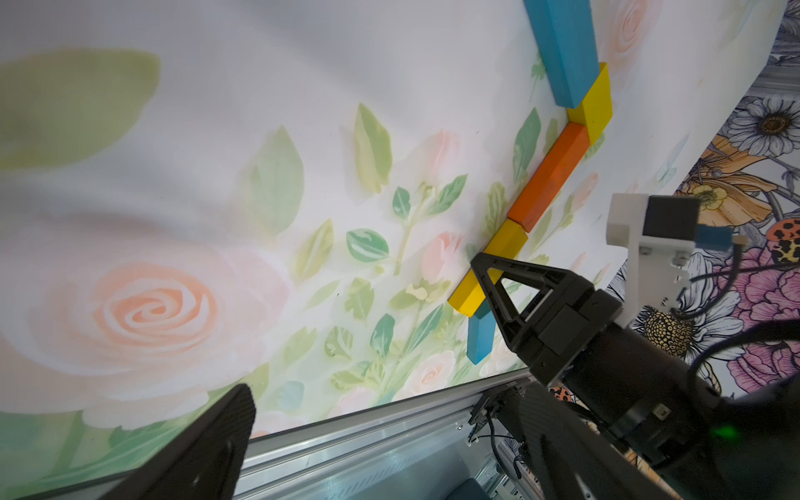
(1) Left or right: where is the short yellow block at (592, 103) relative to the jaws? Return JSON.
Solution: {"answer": "right"}
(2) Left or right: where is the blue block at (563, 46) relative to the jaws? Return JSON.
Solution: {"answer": "right"}
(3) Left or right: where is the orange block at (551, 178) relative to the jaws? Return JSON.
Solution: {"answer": "right"}
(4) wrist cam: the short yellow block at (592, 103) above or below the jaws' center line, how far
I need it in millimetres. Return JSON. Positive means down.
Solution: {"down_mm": -80}
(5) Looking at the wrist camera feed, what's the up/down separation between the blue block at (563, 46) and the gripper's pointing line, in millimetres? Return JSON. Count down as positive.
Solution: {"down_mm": -110}
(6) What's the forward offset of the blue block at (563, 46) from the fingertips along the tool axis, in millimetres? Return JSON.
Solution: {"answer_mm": 139}
